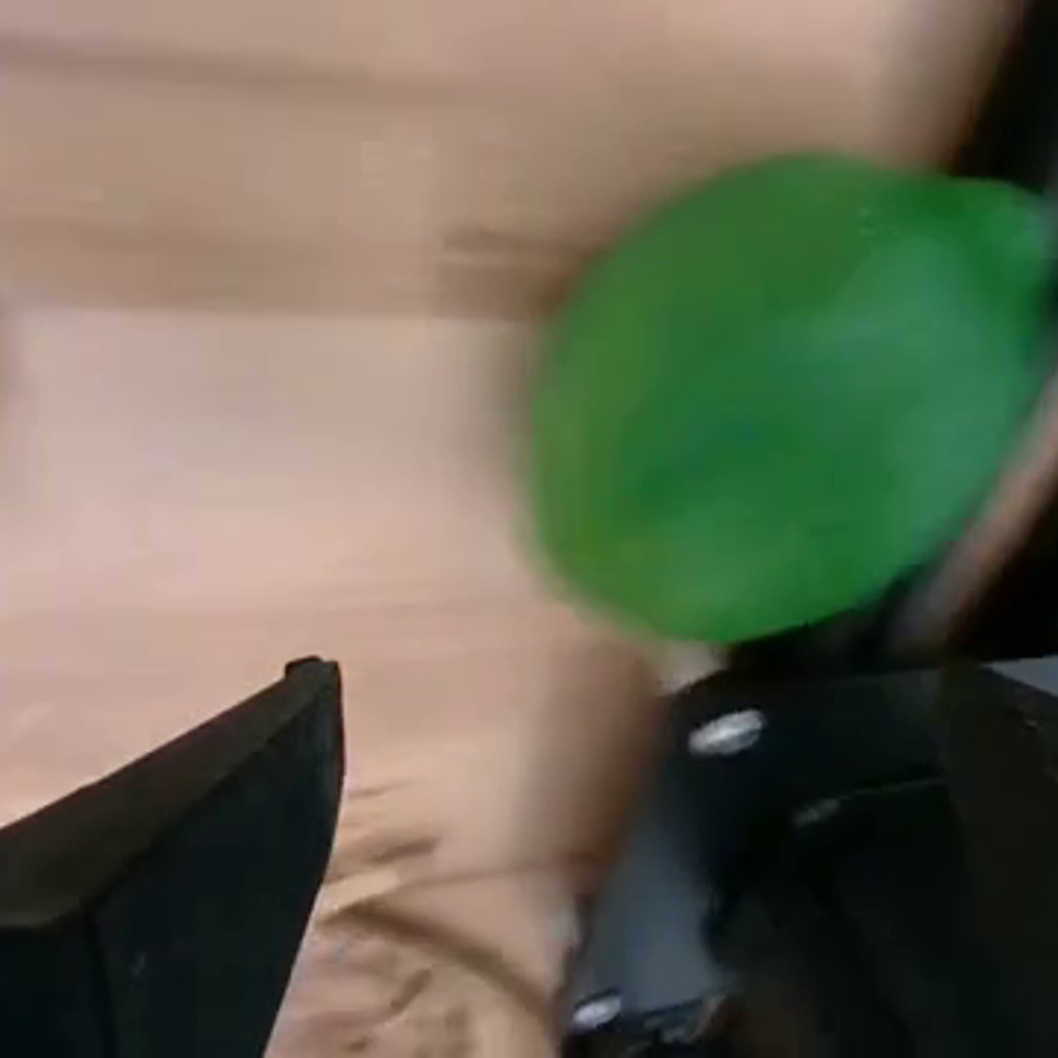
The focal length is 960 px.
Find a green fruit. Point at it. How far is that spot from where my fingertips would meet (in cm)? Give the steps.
Where the fingertips would meet: at (660, 700), depth ≈ 10.9 cm
Green fruit: at (794, 398), depth ≈ 10.3 cm
Forward = object depth − fingertip depth = 10.3 − 10.9 = -0.6 cm
Right of the fingertips ≈ 1.4 cm
Down from the fingertips ≈ -3.4 cm
Total distance = √(forward² + right² + down²) = √((-0.6)² + 1.4² + (-3.4)²) = 3.7 cm
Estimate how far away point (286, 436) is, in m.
0.13
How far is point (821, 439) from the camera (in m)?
0.10
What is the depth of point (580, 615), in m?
0.17
